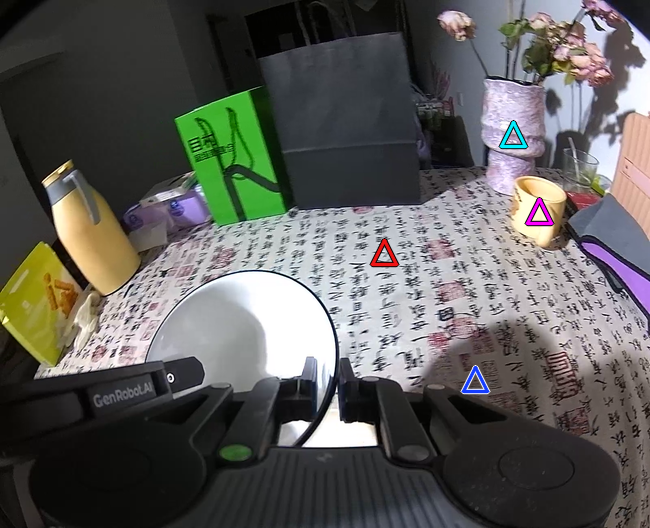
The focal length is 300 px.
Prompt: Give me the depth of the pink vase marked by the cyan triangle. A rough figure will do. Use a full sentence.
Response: Seen from the camera, the pink vase marked by the cyan triangle lies at a depth of 43 cm.

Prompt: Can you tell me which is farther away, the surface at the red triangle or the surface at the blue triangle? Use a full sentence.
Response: Comparing how far the surface at the red triangle and the surface at the blue triangle are from the camera, the farther is the surface at the red triangle.

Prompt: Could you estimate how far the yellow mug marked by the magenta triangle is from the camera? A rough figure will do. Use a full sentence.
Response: Relative to the camera, the yellow mug marked by the magenta triangle sits at a depth of 38 cm.

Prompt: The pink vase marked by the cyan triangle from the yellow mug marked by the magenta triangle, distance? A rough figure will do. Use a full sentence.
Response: The distance separating the pink vase marked by the cyan triangle and the yellow mug marked by the magenta triangle is roughly 18 cm.

